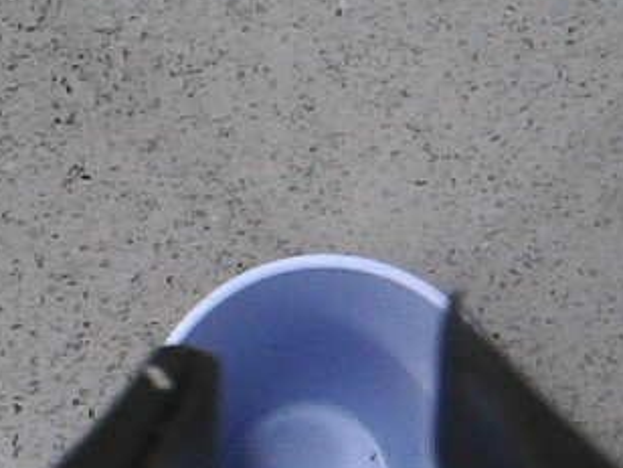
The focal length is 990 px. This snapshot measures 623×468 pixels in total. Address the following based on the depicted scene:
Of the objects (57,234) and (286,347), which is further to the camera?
(57,234)

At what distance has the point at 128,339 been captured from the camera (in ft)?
1.028

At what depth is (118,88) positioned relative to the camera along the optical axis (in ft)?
1.116

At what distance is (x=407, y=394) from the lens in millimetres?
265

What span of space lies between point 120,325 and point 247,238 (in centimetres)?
4.9

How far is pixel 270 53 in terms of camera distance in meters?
0.348

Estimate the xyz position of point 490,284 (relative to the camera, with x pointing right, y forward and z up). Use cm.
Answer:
(5.8, 32.7, -1.6)

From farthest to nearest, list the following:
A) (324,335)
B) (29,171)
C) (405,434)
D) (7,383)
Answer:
(29,171) > (7,383) > (405,434) > (324,335)

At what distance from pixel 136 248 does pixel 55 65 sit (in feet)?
0.239

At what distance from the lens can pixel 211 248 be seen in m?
0.325

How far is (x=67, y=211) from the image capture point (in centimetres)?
32.5

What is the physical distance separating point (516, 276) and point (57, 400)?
0.150 metres

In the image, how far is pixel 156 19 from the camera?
0.350 metres

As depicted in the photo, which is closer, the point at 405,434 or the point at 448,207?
the point at 405,434

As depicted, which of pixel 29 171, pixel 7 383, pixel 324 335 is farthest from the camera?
pixel 29 171

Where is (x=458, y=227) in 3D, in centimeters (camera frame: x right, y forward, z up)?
(4.9, 33.3, 0.2)

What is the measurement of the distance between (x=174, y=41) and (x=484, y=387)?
0.270 m

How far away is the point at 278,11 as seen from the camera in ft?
1.163

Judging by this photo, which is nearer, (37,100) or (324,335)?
(324,335)

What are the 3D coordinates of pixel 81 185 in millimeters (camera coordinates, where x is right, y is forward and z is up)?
(-76, 328, 16)

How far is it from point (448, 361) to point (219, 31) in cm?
26.1

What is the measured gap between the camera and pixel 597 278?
1.085 ft

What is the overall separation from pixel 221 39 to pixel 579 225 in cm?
13.9
